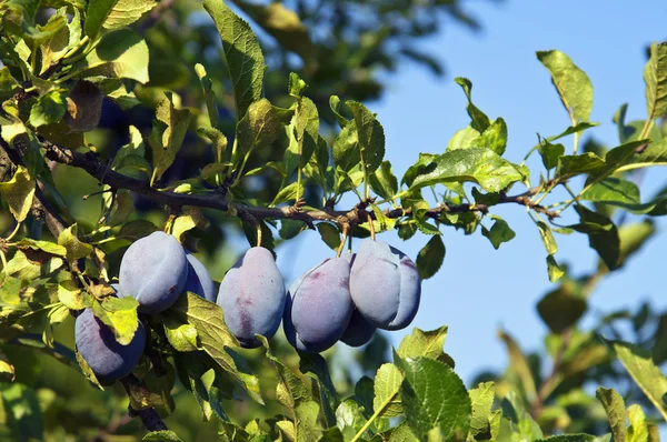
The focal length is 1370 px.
**camera to the green leaf at <464, 170> distance pls
Use centimeters.**
Approximately 65.0 centimeters

**camera to the plum at <252, 297> distance pls
Use centimeters.**
Approximately 61.7 centimeters

**camera to the plum cluster at <259, 299> distance pls
Use centimeters.**
Approximately 61.8 centimeters

**camera to the plum tree branch at <260, 212> distance pls
Use centimeters.**
Approximately 66.9 centimeters

**camera to point <370, 143> distance pls
Use centimeters.**
Approximately 65.2 centimeters

**camera to point <344, 162> distance pls
Use centimeters.**
Approximately 66.7 centimeters

**Find the distance between the plum at <252, 297> and the plum tree branch at <260, 212>. Use centimeters.**
Approximately 6.4 centimeters

**Camera distance of point <183, 299> (centimeters)?**
Approximately 62.1 centimeters

